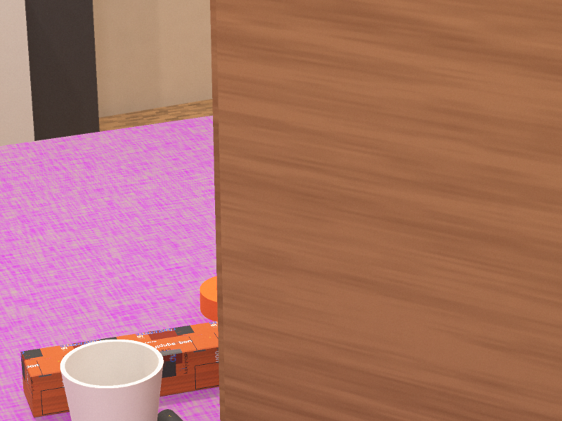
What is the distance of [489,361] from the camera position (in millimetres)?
985

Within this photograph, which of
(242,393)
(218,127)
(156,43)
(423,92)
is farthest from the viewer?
(156,43)

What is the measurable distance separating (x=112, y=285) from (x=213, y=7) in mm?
474

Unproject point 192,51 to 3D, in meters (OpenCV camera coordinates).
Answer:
(-0.254, -0.455, 4.564)

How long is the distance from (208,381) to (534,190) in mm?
401

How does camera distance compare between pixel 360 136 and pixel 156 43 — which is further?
pixel 156 43

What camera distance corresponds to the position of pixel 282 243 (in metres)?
1.034

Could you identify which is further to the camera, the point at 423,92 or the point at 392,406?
the point at 392,406

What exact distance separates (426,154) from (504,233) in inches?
2.59

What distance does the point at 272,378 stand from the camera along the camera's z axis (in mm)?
1076

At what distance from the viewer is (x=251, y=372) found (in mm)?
1084

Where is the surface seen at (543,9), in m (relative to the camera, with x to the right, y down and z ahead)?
(0.146, -0.112, 0.888)

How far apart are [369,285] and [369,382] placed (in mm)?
70

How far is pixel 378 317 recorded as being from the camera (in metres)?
1.016

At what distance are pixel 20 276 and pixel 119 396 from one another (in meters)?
0.385

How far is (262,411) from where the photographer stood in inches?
42.96

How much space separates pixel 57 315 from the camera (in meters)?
1.367

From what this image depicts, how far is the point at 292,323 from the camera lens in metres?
1.052

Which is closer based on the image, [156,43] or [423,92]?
[423,92]

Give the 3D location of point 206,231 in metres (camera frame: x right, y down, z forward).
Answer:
(-0.072, 0.021, 1.530)

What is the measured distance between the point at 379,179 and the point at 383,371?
132 millimetres

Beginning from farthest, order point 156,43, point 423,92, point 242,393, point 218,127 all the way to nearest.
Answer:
point 156,43
point 242,393
point 218,127
point 423,92

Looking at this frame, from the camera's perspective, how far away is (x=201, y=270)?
4.754ft
